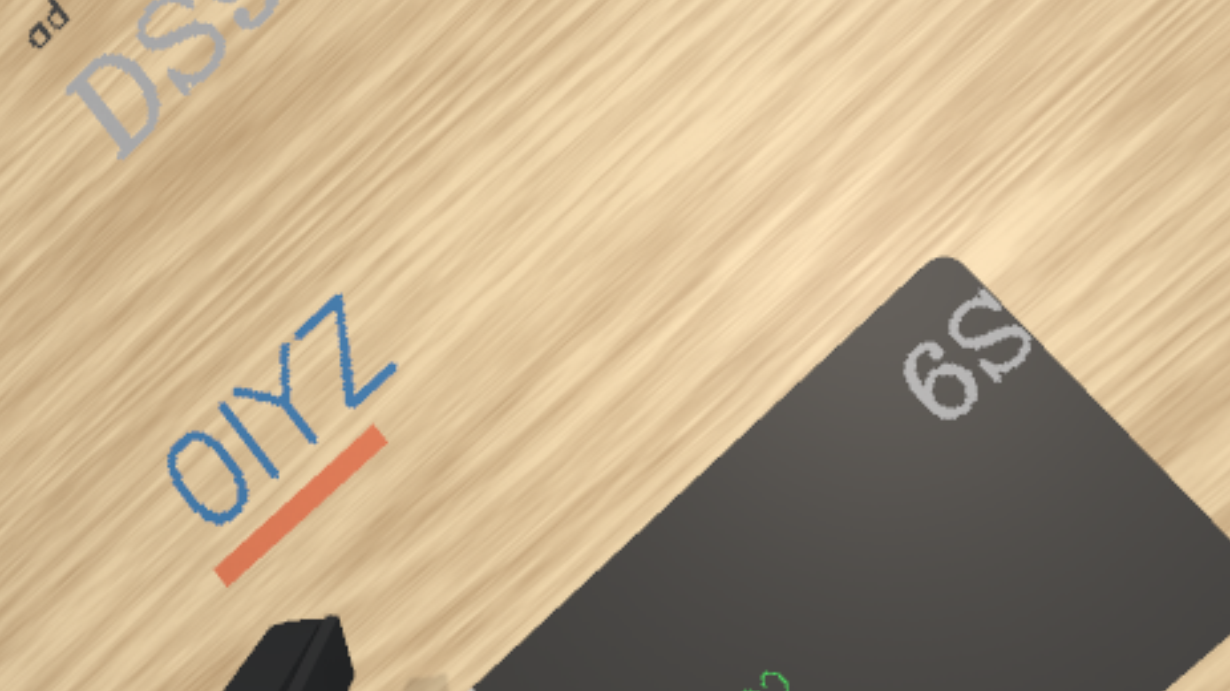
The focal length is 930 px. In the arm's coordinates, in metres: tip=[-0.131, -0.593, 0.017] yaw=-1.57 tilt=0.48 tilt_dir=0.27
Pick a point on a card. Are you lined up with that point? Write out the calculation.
Card: at (870, 612)
Where the gripper would land: (832, 573)
Offset right in the image ≈ 0.004 m
Offset up in the image ≈ -0.004 m
Image right, in the arm's axes = (cos(yaw), sin(yaw)) = (cos(-1.57), sin(-1.57)) = (0.001, -1.000)
Image up, in the arm's axes = (-sin(yaw), cos(yaw)) = (1.000, 0.001)
Move = offset right · image right + offset up · image up = 0.004 · (0.001, -1.000) + (-0.004) · (1.000, 0.001) = (-0.004, -0.004) m
New position = tip + move = (-0.131, -0.593) + (-0.004, -0.004) = (-0.135, -0.597) m
Length of the move = √((-0.004)² + (-0.004)²) = 0.006 m
Lined up (within 0.02 m)? 0.006 < 0.02, so yes
